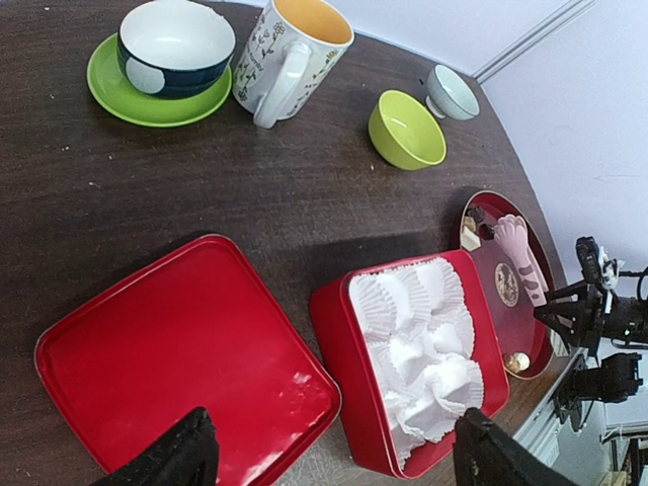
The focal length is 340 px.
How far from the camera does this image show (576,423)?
50.1 centimetres

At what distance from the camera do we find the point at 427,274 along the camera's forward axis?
361 millimetres

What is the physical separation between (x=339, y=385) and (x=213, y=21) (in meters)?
0.367

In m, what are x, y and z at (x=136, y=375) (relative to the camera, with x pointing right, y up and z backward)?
(-0.142, -0.088, -0.207)

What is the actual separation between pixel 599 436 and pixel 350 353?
802mm

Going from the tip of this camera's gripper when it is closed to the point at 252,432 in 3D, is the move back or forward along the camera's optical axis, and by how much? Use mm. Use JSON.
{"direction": "forward", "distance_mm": 143}

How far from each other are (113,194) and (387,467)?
314 millimetres

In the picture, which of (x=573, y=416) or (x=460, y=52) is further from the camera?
(x=460, y=52)

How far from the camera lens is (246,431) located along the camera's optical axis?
0.234 m

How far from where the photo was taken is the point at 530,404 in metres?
0.443

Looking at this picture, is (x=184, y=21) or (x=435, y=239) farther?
(x=435, y=239)

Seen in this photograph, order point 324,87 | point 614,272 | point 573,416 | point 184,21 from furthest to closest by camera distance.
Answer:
point 573,416 > point 324,87 > point 614,272 > point 184,21

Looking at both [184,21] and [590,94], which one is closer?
[184,21]

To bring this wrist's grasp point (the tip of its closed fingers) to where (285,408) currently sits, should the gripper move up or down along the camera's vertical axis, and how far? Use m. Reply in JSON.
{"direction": "down", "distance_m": 0.074}

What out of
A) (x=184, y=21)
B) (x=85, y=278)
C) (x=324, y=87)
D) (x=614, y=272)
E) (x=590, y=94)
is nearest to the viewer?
(x=85, y=278)

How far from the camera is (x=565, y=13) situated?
0.548m

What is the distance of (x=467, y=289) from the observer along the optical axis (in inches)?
14.65

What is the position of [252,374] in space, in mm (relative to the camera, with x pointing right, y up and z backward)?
(-64, -96, -254)

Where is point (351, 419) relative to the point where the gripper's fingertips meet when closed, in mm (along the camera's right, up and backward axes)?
(15, -90, -176)

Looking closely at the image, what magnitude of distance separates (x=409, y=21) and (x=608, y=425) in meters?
1.063

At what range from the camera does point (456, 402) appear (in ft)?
1.088

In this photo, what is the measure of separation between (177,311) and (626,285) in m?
0.871

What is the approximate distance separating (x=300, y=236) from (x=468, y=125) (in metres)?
0.482

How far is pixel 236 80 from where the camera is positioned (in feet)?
1.023

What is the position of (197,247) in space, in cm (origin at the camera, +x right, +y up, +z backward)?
(-11.0, 0.5, -26.3)

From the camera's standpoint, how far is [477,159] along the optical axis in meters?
0.578

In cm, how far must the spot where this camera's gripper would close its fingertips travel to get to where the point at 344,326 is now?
16.9
